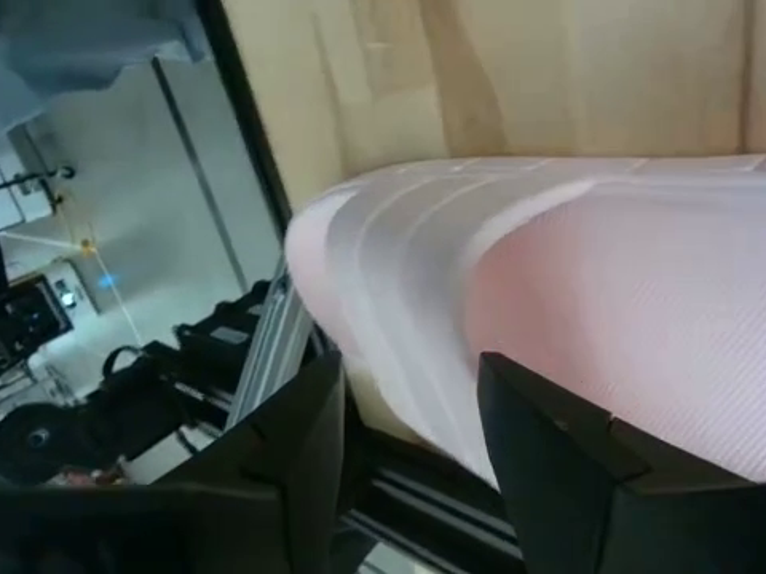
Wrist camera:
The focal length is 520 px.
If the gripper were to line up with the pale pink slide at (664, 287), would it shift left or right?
right
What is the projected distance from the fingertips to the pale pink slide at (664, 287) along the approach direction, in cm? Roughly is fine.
4 centimeters
